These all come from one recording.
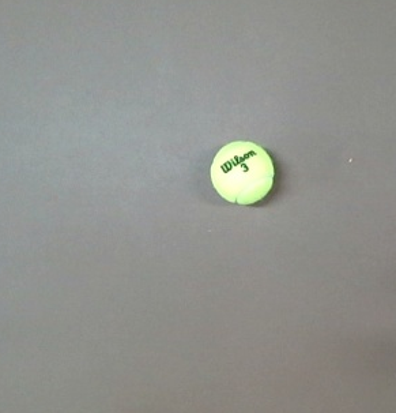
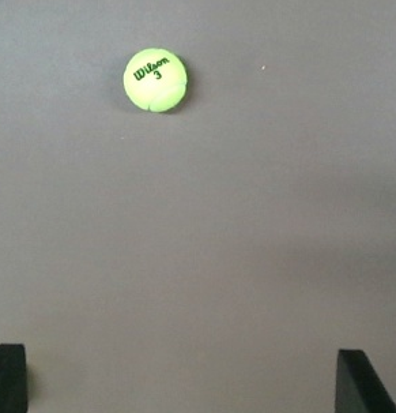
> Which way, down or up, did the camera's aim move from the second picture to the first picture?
Up.
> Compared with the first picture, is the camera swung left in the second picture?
No.
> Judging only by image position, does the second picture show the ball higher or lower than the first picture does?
Higher.
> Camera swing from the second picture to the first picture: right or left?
Left.
